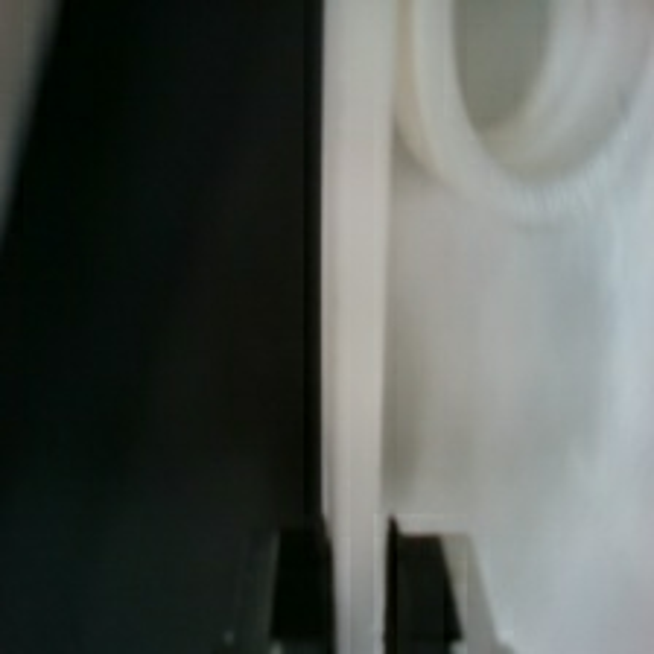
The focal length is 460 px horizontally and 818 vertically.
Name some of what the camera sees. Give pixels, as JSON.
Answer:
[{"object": "round corner socket", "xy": [541, 118]}]

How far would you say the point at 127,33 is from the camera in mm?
94
